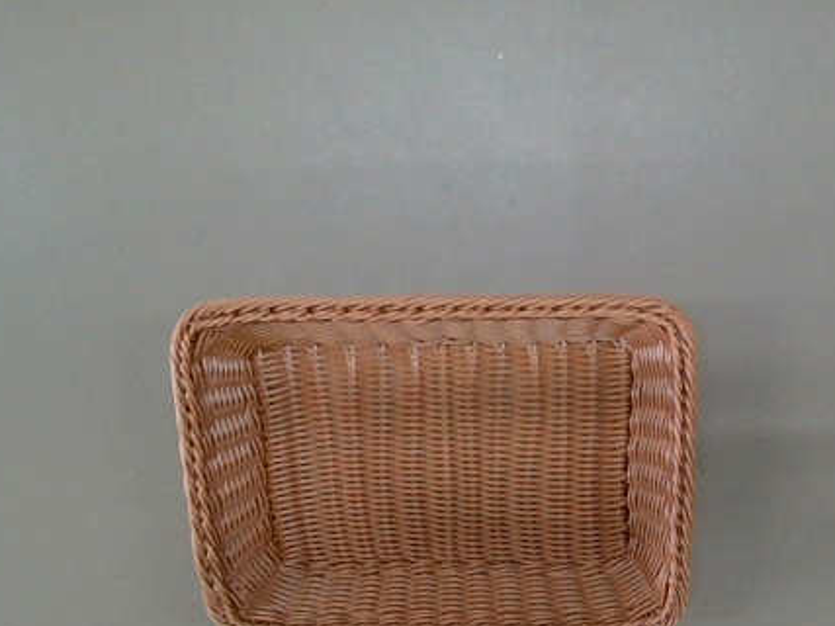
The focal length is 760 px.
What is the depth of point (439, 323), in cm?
50.8
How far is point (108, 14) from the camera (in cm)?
49.7
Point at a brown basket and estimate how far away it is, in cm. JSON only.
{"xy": [415, 470], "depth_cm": 56.3}
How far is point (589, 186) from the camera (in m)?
0.518
